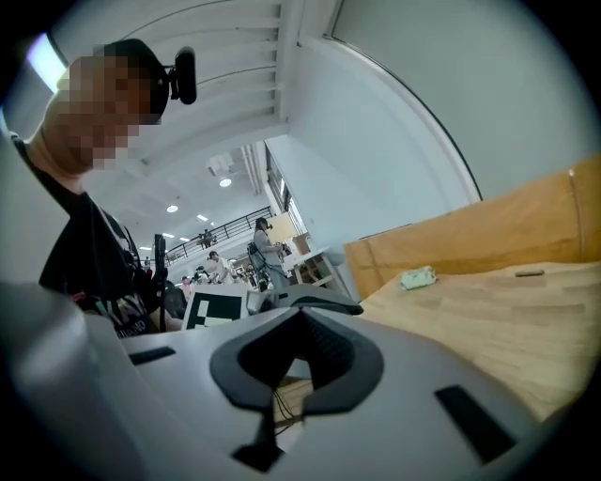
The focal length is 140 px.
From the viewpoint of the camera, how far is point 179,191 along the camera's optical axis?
3656mm

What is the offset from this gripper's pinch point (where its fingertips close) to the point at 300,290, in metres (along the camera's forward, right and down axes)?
(0.076, 0.008, 0.019)

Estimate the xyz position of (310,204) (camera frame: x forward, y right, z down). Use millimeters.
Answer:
(2005, 146, -472)

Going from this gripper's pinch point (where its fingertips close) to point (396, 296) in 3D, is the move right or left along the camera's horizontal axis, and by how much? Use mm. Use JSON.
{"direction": "right", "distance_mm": 463}

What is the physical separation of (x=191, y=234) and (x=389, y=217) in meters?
5.354

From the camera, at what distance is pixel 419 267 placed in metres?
0.659

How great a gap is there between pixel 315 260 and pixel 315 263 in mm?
50

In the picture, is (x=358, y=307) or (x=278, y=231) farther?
(x=278, y=231)

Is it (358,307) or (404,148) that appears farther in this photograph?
(404,148)

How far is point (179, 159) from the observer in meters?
1.274

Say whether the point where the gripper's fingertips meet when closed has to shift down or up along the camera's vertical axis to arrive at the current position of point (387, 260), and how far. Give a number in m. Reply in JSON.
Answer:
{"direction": "down", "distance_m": 0.116}

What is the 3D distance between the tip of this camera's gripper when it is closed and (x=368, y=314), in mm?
623

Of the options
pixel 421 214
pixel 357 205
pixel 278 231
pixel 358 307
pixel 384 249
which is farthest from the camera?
pixel 278 231

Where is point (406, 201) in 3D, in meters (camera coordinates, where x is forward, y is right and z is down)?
(0.678, 0.599, -0.201)

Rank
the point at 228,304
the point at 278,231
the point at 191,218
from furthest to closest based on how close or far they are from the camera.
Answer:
1. the point at 191,218
2. the point at 278,231
3. the point at 228,304

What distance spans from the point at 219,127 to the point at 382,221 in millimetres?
2059

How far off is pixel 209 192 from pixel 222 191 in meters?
0.429

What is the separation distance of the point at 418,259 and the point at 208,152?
227.2 centimetres

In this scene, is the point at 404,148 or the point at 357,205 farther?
the point at 357,205

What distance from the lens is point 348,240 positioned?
1434 millimetres

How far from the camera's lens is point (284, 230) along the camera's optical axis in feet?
10.610

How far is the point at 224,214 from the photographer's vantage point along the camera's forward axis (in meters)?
4.401

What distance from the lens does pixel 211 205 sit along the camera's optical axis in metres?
4.256

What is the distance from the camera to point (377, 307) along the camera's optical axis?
22.34 inches

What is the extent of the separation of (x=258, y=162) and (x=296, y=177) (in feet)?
9.537

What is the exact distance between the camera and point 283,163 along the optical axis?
2.340 metres

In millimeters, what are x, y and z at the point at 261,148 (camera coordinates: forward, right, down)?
(3708, -1143, -2605)
